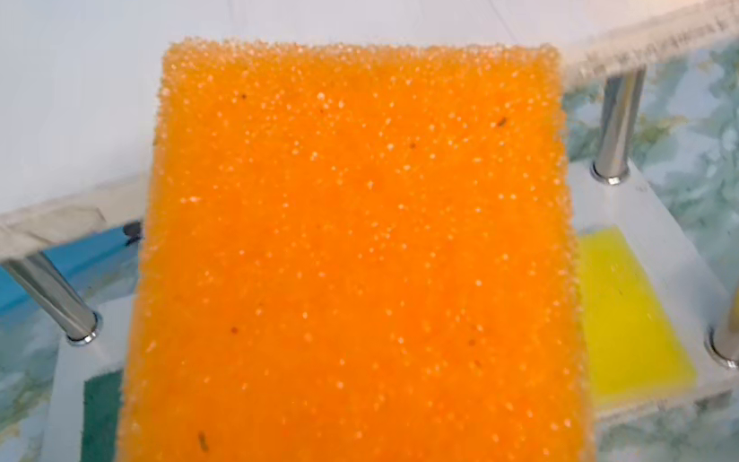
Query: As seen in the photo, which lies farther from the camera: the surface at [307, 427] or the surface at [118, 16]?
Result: the surface at [118, 16]
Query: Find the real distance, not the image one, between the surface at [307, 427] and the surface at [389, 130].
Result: 0.045 m
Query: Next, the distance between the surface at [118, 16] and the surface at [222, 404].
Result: 0.204 m
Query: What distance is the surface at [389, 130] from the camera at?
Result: 0.099 m
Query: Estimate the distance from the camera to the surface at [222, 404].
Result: 0.087 m
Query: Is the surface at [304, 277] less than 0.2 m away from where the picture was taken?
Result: yes
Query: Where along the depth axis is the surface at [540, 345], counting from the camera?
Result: 0.091 m
